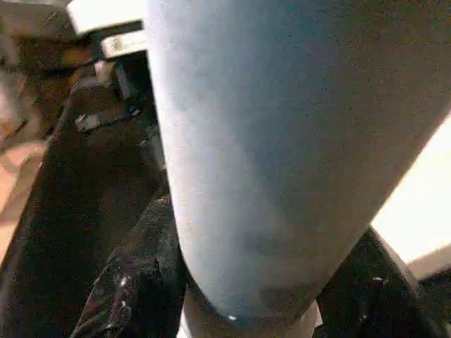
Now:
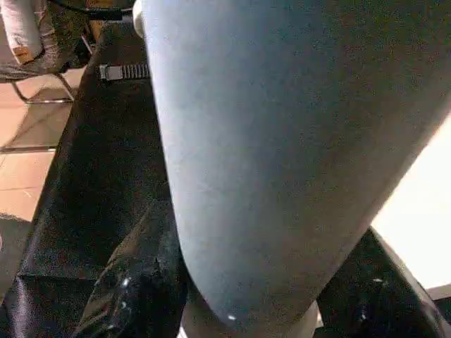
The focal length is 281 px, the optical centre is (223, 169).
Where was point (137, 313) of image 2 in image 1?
on the gripper
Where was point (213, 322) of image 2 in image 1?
on the gripper
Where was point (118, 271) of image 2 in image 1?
on the gripper
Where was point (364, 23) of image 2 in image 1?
on the gripper
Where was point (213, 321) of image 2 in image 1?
on the gripper
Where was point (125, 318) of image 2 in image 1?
on the gripper
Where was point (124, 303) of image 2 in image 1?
on the gripper
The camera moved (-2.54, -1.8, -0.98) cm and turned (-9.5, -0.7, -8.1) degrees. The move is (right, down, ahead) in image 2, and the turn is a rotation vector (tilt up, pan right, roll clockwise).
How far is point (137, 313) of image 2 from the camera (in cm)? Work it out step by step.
In image 1: it moves with the camera, so can't triangulate
Depth by eye ≈ 6.3 cm
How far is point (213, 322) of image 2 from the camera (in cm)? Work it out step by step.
In image 1: it moves with the camera, so can't triangulate
Depth by eye ≈ 8.3 cm
